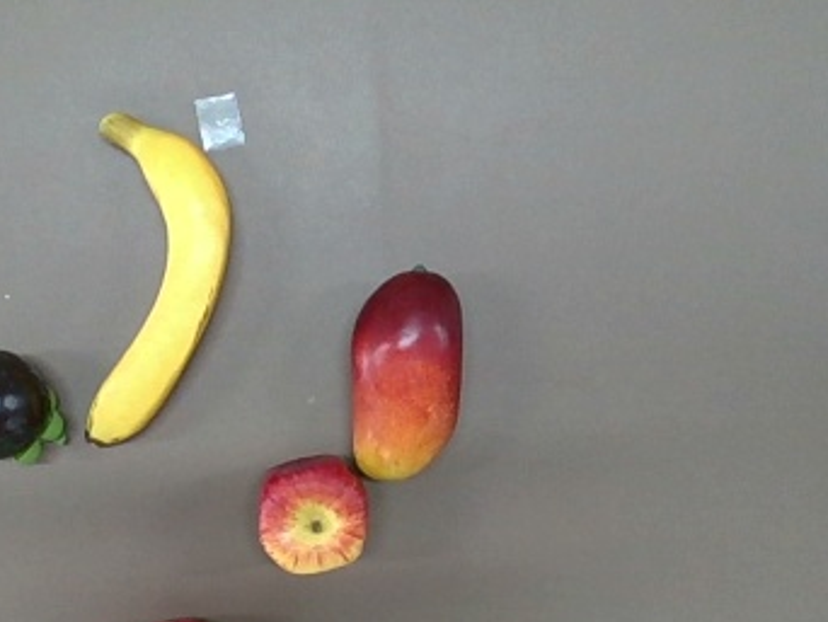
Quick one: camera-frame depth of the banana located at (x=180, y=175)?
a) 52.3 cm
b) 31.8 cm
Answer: a
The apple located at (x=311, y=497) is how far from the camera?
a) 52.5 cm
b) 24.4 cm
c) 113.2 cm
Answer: a
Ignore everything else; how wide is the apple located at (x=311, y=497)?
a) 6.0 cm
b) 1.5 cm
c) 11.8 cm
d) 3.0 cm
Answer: a
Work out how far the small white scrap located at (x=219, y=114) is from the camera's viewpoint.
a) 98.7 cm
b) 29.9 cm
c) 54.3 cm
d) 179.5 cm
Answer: c
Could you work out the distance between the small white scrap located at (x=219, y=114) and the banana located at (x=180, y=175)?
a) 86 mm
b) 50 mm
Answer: b
